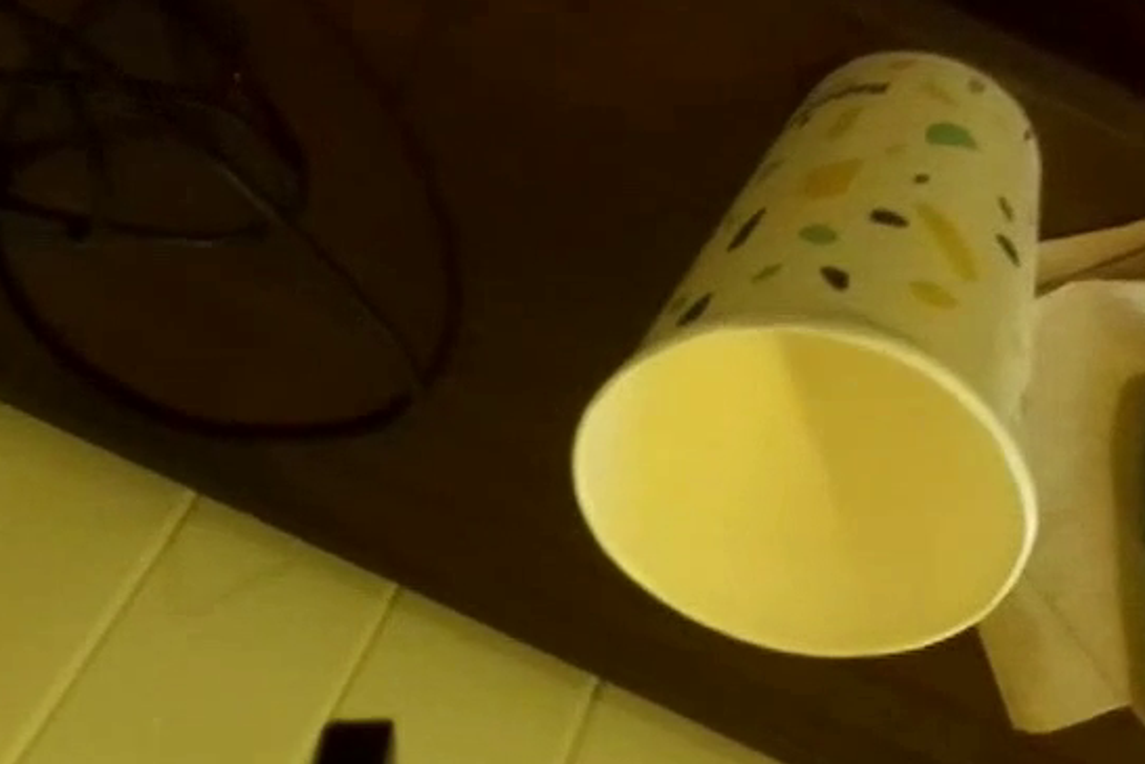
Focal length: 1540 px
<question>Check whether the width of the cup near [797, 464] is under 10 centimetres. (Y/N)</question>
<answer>Y.</answer>
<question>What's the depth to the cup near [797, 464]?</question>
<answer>32.3 centimetres.</answer>
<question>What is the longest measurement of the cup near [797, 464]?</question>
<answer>12.1 centimetres.</answer>
